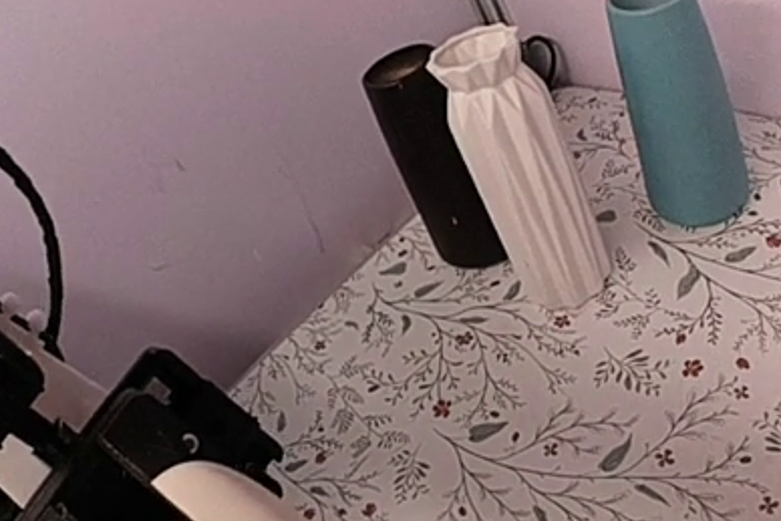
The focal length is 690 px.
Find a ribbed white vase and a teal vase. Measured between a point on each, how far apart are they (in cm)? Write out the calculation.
Ribbed white vase: at (506, 125), depth ≈ 46.5 cm
Teal vase: at (671, 73), depth ≈ 46.9 cm
Offset in the image plane ≈ 14.2 cm
Depth offset = 46.9 − 46.5 = 0.4 cm
Straight-line distance = √(offset in the image plane² + depth offset²) = √(14.2² + 0.4²) = 14.2 cm
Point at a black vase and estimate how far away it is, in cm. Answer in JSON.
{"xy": [407, 99], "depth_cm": 54.9}
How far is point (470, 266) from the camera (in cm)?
66.7
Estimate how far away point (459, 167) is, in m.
0.589
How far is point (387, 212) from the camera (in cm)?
85.8
